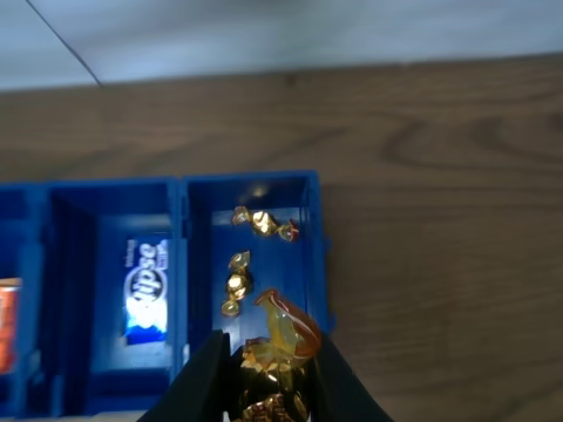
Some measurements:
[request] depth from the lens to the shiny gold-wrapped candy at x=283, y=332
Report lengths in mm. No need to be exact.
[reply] About 83 millimetres
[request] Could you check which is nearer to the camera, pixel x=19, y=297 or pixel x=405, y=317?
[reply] Pixel x=19, y=297
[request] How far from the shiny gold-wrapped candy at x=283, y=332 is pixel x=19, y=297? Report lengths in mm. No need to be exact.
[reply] About 239 millimetres
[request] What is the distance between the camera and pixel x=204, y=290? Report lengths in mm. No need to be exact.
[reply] About 303 millimetres
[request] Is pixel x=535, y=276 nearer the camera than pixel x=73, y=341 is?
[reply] No
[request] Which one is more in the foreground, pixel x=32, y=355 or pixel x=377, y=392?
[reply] Pixel x=32, y=355
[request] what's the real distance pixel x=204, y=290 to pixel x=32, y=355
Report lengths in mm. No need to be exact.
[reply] About 121 millimetres
